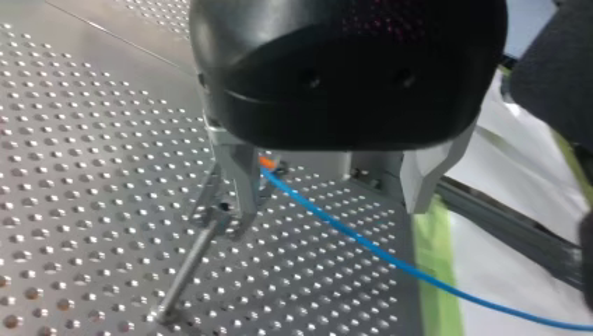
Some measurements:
Query: What's the difference between how far the point at x=555, y=227 is and how far the post at x=185, y=269 is from the camera? Roughly is fine.
Result: 42 cm.
Query: Quick one: the point at x=181, y=119 nearer the lens than the point at x=540, y=275?
Result: Yes.
Query: Say whether the point at x=479, y=282 is located less than 100 cm from the camera that shot this.
Result: Yes.
Query: depth of the point at x=11, y=312
Roughly is fine.
Result: 25 cm.
Query: Measure the post at x=185, y=269 to the point at x=555, y=227, straight line. Roughly is fine.
Result: 63 cm.
Query: How far off is the point at x=11, y=312 from the point at x=540, y=275? Roughly is fine.
Result: 57 cm.
